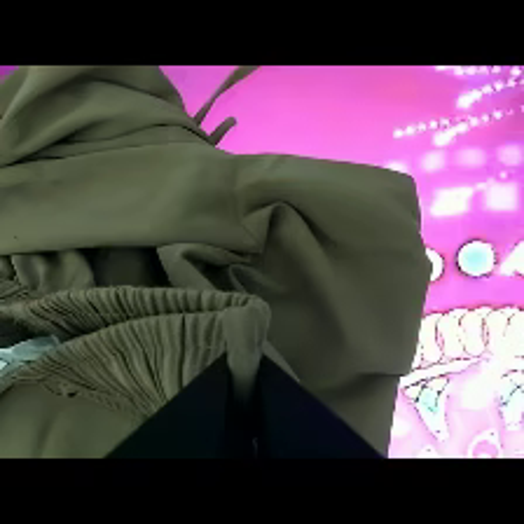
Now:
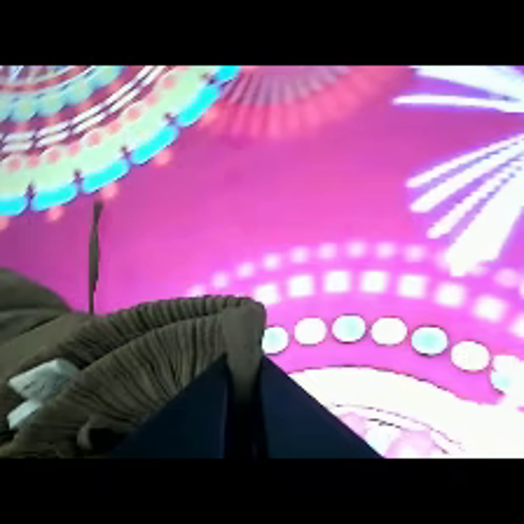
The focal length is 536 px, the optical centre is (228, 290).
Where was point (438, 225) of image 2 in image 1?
out of view
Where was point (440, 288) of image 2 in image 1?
out of view
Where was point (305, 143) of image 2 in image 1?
out of view
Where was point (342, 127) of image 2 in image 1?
out of view
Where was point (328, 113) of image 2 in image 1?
out of view
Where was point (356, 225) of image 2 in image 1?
out of view
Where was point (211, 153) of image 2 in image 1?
out of view
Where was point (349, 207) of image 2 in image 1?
out of view
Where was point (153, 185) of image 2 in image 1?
out of view
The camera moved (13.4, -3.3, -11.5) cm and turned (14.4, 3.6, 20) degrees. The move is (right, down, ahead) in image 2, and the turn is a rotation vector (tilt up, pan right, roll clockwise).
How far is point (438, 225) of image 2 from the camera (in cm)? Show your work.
In image 1: out of view, so can't triangulate
Estimated depth ≈ 48.6 cm
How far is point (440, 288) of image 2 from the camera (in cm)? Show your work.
In image 1: out of view, so can't triangulate
Estimated depth ≈ 47.1 cm
